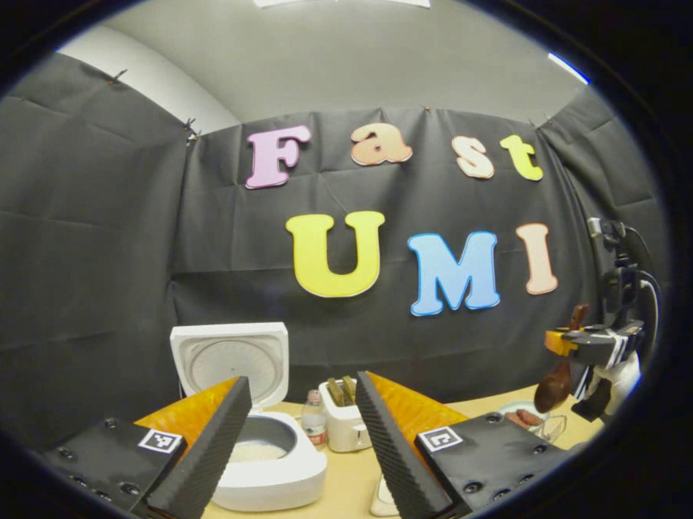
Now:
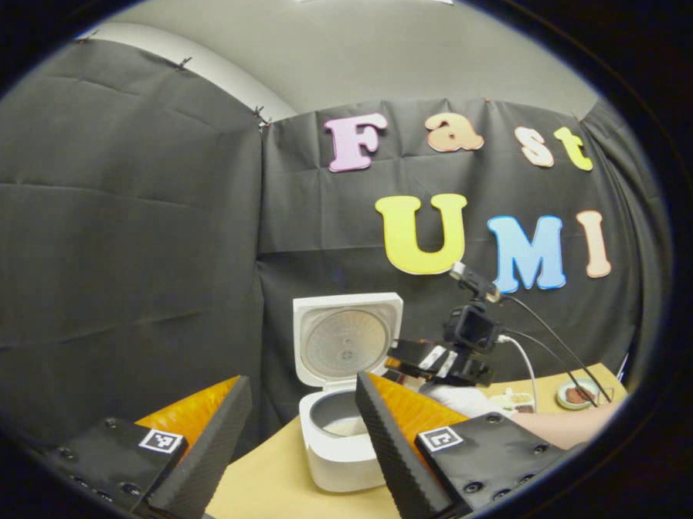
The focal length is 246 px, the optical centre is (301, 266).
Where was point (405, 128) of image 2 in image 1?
[330, 141]
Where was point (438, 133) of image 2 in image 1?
[363, 145]
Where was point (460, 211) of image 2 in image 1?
[377, 229]
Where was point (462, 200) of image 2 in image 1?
[380, 217]
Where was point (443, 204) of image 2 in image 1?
[358, 222]
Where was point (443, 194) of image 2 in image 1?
[359, 211]
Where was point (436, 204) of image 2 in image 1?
[351, 222]
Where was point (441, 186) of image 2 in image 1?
[359, 203]
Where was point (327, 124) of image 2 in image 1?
[251, 138]
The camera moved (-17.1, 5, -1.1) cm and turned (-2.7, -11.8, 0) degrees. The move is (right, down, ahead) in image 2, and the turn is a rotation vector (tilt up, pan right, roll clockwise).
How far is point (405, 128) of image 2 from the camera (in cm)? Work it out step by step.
Match in image 1: (330, 141)
Lens distortion: too large to triangulate
Depth ≈ 92.7 cm
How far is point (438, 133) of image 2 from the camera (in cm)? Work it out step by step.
Match in image 1: (363, 145)
Lens distortion: too large to triangulate
Depth ≈ 85.1 cm
